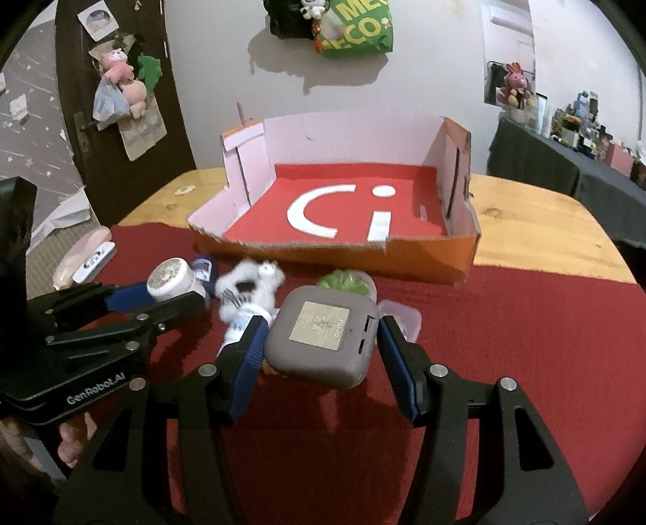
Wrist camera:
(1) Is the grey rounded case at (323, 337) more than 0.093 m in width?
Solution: no
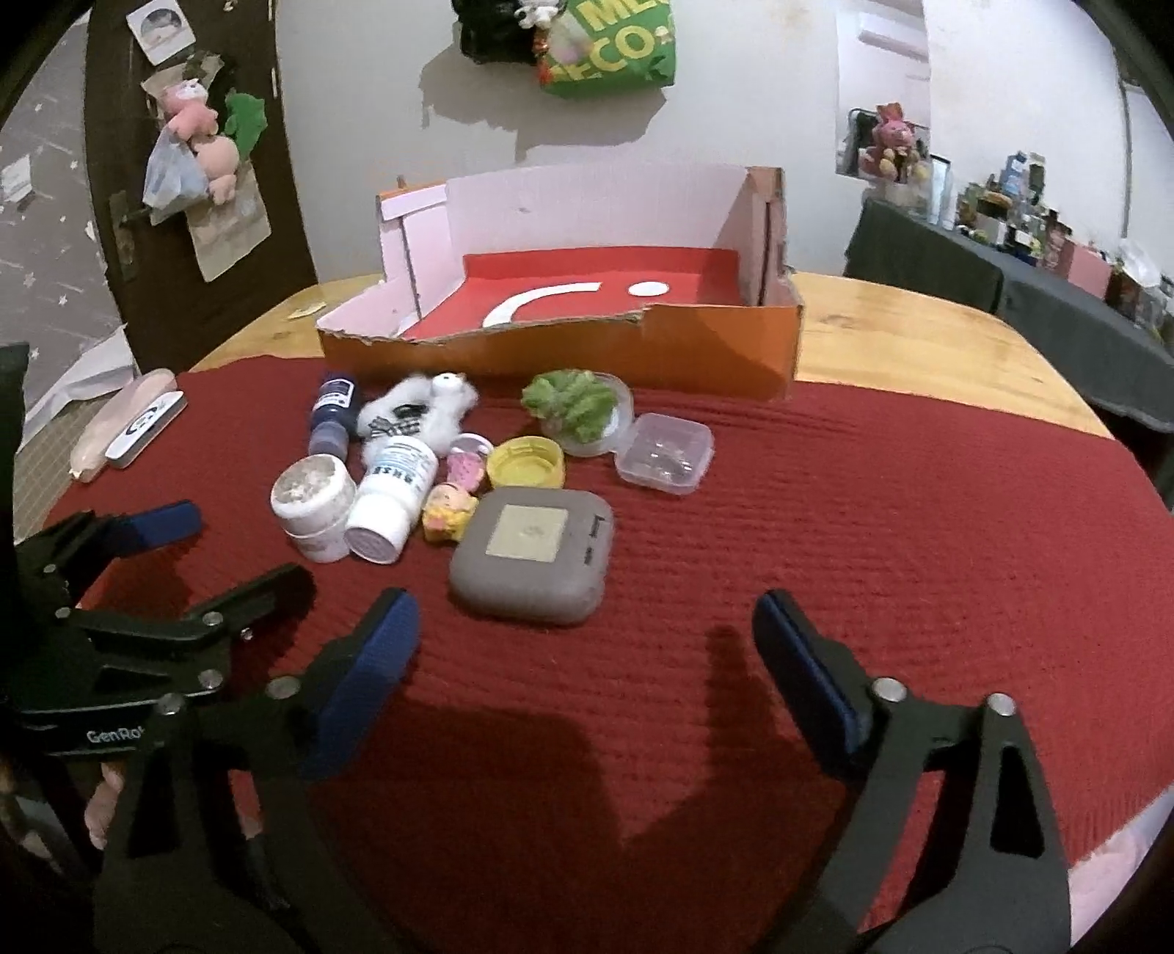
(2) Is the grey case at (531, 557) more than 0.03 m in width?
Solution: yes
